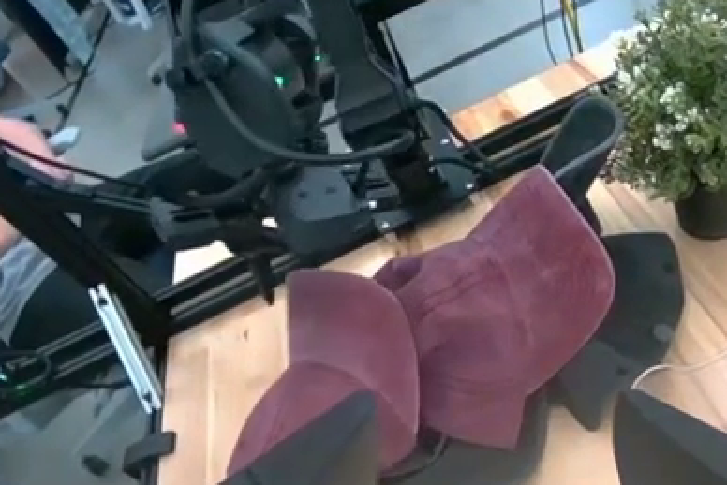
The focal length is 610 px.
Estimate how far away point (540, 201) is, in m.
0.442
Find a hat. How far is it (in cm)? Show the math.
Location: (506, 293)
Opposite edges: (420, 374), (604, 254)
Size in the image = √((604 - 420)² + (374 - 254)²) = 220 px
Actual size ≈ 16.8 cm
Distance from the camera = focal length × actual size / size in the image = 610 × 16.8 / 220 = 46.6 cm
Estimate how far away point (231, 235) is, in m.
0.426
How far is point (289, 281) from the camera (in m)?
0.476
